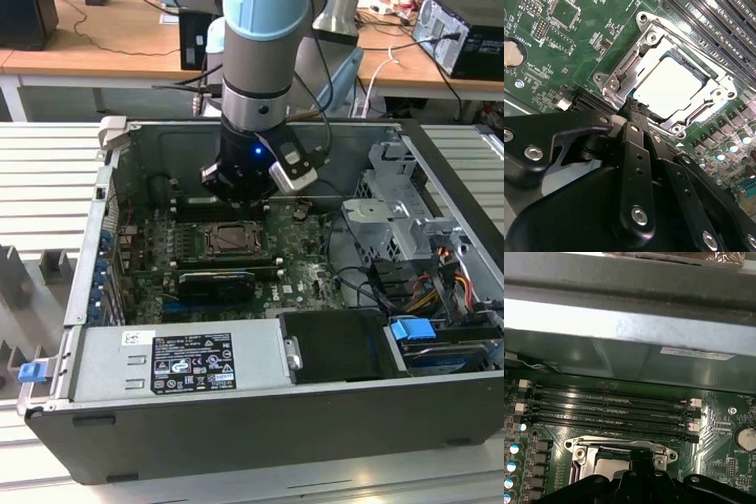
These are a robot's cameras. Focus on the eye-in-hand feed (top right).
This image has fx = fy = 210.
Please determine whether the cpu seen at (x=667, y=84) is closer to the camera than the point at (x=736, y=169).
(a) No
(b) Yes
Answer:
b
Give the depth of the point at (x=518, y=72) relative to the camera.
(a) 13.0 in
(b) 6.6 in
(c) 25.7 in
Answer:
b
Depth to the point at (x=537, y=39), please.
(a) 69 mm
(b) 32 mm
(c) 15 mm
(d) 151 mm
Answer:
d
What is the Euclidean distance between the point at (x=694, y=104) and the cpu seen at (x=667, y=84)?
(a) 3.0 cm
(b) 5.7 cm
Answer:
a
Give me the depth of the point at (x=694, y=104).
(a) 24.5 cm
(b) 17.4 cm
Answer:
b
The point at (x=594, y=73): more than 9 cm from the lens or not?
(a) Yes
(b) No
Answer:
a
